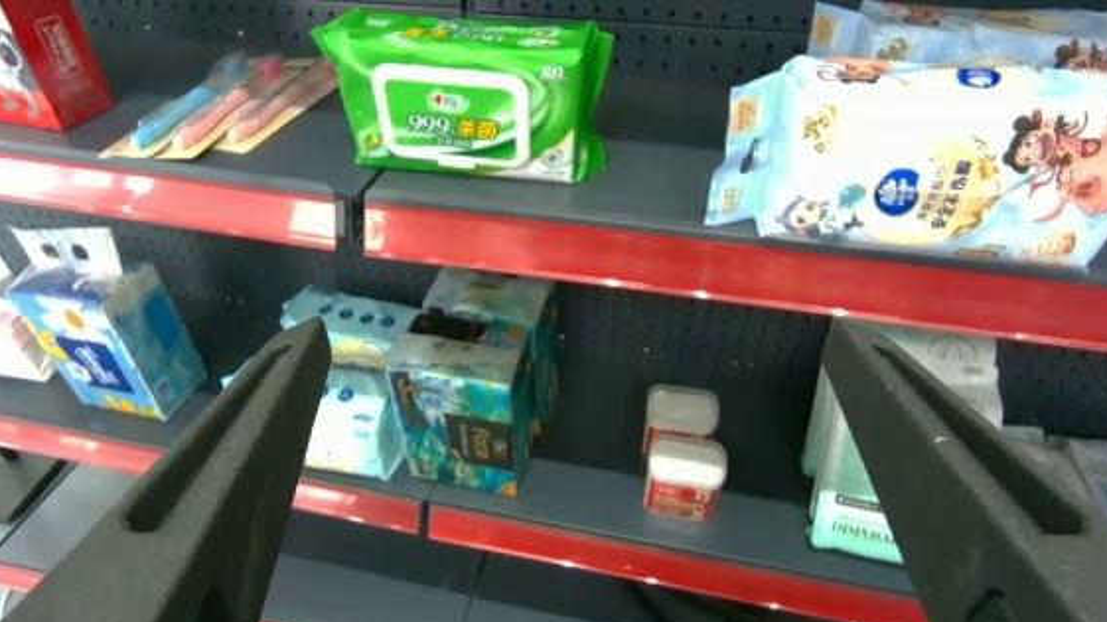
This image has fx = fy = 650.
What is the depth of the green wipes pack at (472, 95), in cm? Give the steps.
True size ~ 18.6 cm
Edge pixels: (341, 87), (597, 103)
Size in pixels = sqrt((597 - 341)**2 + (103 - 87)**2) = 256 px
Distance = focal length * true size / size in pixels = 650 * 18.6 / 256 = 47.2 cm
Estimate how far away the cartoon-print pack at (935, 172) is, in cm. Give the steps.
True size ~ 10.7 cm
Edge pixels: (930, 249), (943, 68)
Size in pixels = sqrt((943 - 930)**2 + (249 - 68)**2) = 181 px
Distance = focal length * true size / size in pixels = 650 * 10.7 / 181 = 38.4 cm
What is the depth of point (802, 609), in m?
0.684
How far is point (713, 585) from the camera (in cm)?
69.0
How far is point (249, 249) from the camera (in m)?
0.884
